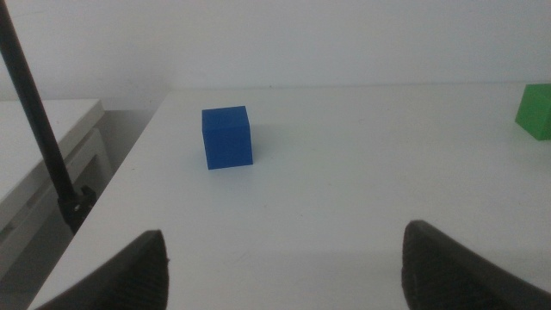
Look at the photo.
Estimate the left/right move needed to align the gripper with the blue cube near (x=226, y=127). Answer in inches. left by 2.2
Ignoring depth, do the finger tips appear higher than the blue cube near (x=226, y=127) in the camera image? no
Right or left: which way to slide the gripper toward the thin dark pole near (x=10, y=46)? left
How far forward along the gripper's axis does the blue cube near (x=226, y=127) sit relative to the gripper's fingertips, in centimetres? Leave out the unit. 30.4
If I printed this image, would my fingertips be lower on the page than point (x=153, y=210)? yes
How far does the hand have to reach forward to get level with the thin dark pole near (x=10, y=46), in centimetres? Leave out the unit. 31.2
